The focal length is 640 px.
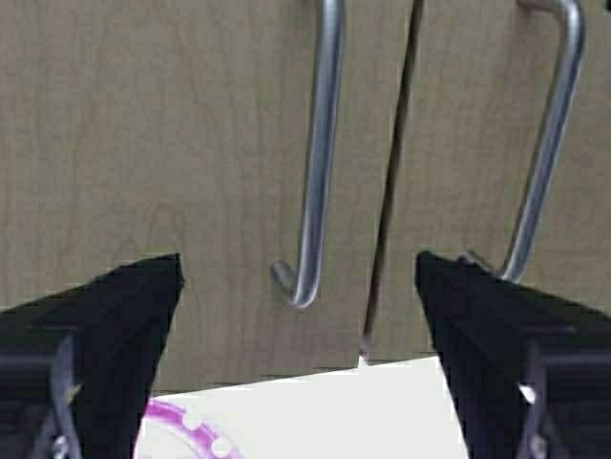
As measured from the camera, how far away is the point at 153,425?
0.523m
